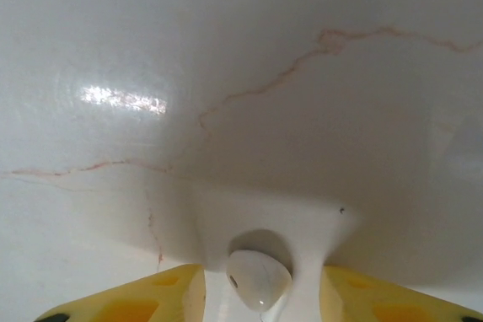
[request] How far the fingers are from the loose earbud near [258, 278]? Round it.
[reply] 1 cm
